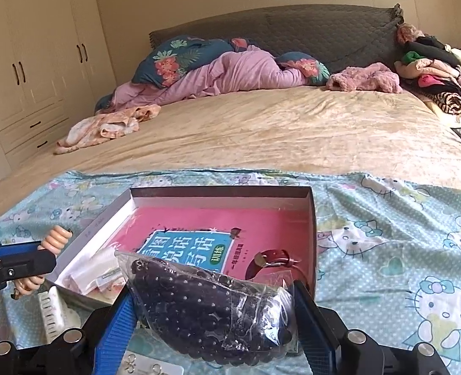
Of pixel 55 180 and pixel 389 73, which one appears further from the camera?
pixel 389 73

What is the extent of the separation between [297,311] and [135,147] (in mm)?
779

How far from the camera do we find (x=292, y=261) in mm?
194

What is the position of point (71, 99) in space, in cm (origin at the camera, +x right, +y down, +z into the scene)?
(-156.6, -94.3, 216.5)

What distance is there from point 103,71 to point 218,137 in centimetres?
255.4

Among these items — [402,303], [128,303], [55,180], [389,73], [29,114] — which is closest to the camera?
[128,303]

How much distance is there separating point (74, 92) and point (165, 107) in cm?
155.2

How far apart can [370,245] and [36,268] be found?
12.91 inches

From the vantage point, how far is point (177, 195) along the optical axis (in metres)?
0.41

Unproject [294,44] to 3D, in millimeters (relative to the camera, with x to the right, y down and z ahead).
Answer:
(488, -1079, 1694)

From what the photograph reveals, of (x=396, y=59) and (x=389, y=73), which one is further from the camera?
(x=396, y=59)

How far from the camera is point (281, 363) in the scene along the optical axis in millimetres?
177

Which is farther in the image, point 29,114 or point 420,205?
point 29,114

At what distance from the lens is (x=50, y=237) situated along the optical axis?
163mm

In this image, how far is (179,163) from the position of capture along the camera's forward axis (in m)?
0.58

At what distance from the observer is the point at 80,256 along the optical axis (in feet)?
1.01

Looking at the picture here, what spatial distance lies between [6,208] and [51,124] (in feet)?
6.07

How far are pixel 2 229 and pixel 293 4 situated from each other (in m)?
2.30

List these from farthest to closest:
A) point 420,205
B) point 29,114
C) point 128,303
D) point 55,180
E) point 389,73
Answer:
point 29,114, point 389,73, point 55,180, point 420,205, point 128,303

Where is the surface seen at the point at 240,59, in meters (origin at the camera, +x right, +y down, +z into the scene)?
(0.063, -0.742, 1.376)

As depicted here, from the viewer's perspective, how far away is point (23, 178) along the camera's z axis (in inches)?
32.09

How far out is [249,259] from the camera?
0.29 metres

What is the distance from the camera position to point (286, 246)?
30.1cm
